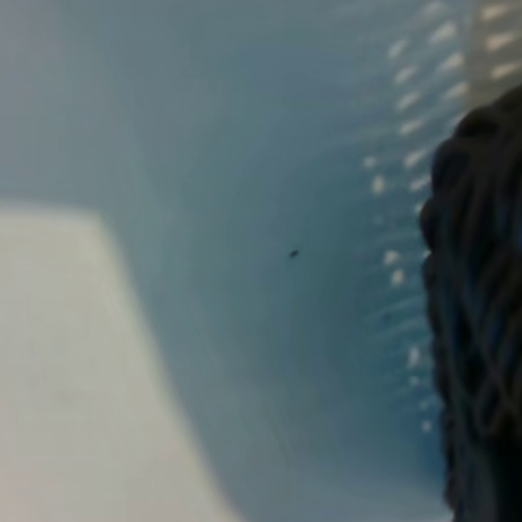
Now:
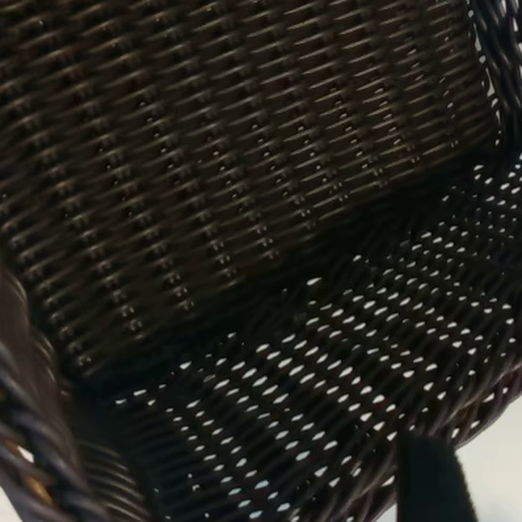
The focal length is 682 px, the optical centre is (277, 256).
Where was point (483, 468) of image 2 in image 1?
out of view
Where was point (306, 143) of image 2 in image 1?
out of view
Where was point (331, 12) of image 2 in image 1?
out of view
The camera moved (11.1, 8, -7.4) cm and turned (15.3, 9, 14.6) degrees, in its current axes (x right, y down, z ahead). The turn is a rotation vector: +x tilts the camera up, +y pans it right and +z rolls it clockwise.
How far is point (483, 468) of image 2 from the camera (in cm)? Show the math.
Same point in image 1: out of view, so can't triangulate
Depth by eye ≈ 45.4 cm
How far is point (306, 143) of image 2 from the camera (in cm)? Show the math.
Same point in image 1: out of view, so can't triangulate
Depth by eye ≈ 33.3 cm
